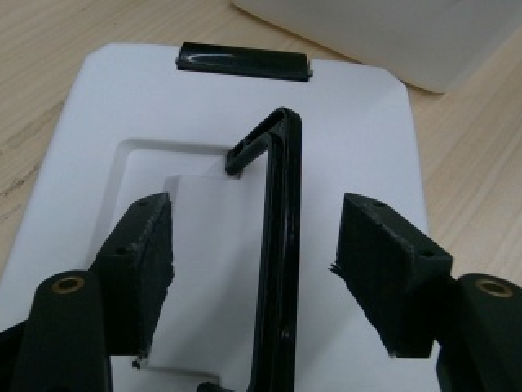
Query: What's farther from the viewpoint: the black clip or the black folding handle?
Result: black clip
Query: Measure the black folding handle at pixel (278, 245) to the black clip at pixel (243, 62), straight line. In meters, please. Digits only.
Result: 0.12
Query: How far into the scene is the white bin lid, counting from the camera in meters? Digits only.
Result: 0.18
